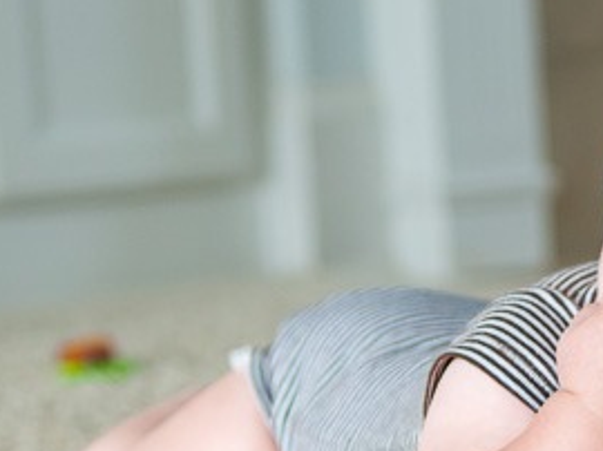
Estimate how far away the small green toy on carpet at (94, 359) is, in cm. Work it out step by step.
Edge pixels: (56, 363), (133, 363)
True size: about 7.0 cm
Apparent size = 133 - 56 = 77 px
Focal length: about 1910 px
Depth = focal length * true size / apparent size = 1910 * 7.0 / 77 = 173.6 cm
